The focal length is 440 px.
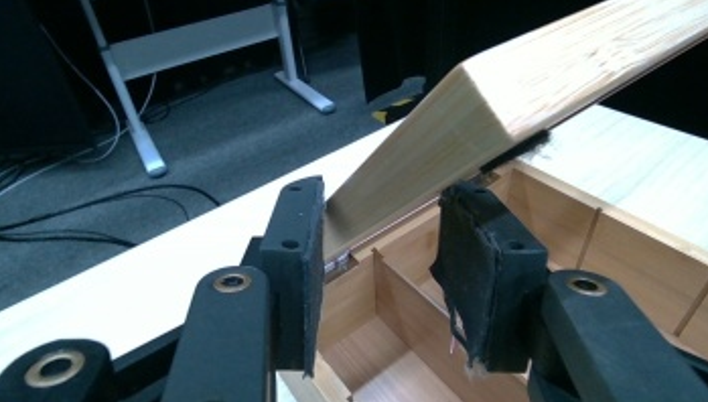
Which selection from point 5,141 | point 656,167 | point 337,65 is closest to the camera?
point 656,167

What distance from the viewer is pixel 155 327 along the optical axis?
0.34 m

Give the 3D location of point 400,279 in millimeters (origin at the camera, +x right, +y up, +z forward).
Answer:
(28, -47, 270)

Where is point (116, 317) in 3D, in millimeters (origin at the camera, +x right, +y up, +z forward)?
(-190, -93, 348)

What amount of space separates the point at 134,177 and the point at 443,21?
49.23 inches

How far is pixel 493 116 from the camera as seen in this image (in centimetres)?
6.0

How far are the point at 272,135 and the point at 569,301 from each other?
180.4 cm

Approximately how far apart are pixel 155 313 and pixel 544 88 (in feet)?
1.17

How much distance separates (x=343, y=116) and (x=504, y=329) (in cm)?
185.4

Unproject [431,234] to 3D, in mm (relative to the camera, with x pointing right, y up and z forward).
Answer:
(54, -23, 311)

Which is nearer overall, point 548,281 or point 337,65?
point 548,281

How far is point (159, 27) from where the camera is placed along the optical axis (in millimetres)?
1712

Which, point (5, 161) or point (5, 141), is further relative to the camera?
point (5, 161)

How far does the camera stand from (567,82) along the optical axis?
6.5 cm

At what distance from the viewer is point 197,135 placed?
1.85m

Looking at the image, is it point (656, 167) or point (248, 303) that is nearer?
point (248, 303)

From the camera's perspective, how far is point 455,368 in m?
0.26

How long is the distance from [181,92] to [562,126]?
2.07m

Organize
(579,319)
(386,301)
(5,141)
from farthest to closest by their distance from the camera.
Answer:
1. (5,141)
2. (386,301)
3. (579,319)

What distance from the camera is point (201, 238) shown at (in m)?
0.41

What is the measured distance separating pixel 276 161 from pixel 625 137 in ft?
4.31

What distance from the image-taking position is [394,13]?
159.9 cm

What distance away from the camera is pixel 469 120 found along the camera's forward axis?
6.4 cm
